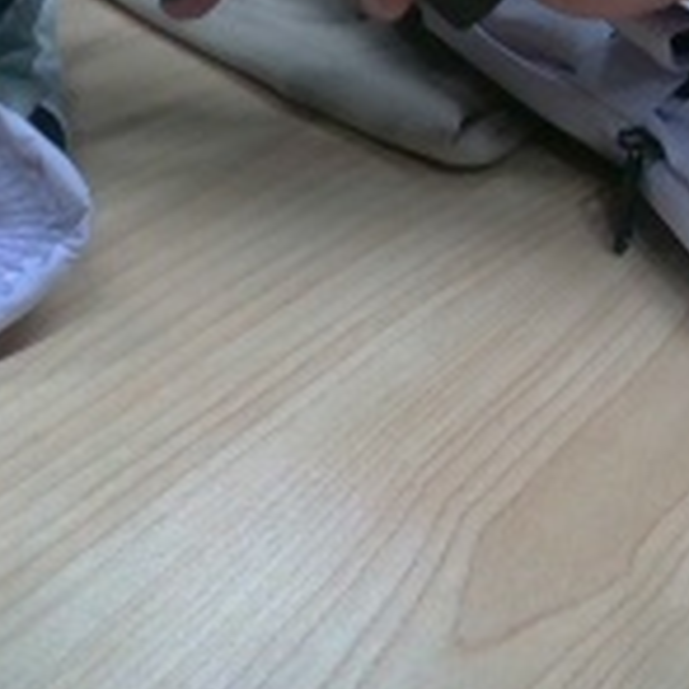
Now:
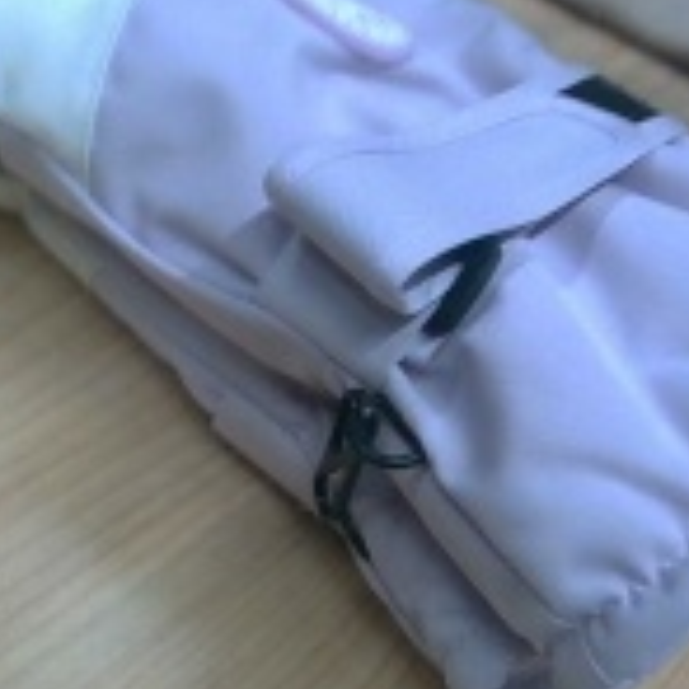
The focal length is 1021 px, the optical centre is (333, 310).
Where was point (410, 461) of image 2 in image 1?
moved
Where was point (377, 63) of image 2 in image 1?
moved
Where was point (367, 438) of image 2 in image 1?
moved
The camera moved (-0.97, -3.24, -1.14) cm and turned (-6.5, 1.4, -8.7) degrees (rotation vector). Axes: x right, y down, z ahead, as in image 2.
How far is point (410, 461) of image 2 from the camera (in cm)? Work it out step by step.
Same point in image 1: it moved, so can't triangulate
Depth ≈ 14.6 cm
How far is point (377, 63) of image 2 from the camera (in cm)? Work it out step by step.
Same point in image 1: it moved, so can't triangulate
Depth ≈ 18.2 cm
